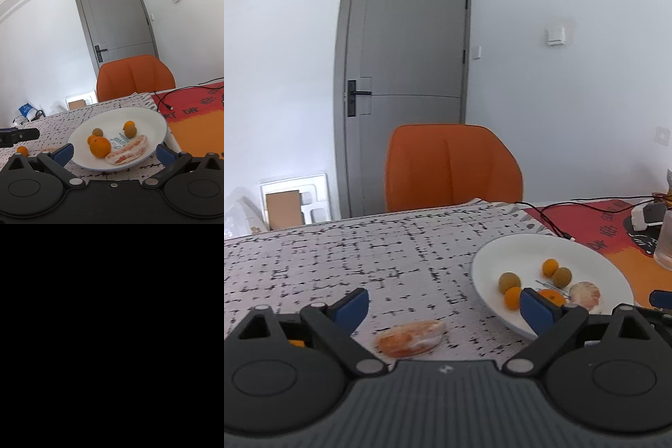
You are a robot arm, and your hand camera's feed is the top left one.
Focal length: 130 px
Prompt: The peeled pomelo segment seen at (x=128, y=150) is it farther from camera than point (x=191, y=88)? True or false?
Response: false

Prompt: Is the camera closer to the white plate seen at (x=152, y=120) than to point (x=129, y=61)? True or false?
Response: true

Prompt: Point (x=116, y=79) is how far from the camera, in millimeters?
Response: 738

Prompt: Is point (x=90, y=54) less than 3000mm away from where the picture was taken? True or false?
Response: true

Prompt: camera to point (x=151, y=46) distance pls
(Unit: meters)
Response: 1.473

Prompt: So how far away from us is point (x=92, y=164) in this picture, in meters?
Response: 0.205

